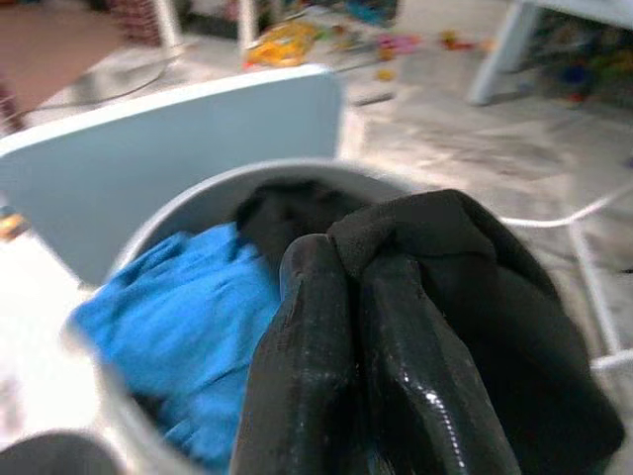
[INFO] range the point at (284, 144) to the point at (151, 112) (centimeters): 16.2
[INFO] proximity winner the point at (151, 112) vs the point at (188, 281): point at (188, 281)
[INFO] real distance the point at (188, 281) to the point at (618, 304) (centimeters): 118.1
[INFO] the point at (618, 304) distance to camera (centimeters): 105.5
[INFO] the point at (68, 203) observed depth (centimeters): 38.8
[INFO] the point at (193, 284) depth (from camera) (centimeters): 27.9
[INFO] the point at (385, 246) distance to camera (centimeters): 9.2
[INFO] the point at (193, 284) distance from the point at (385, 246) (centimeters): 21.5
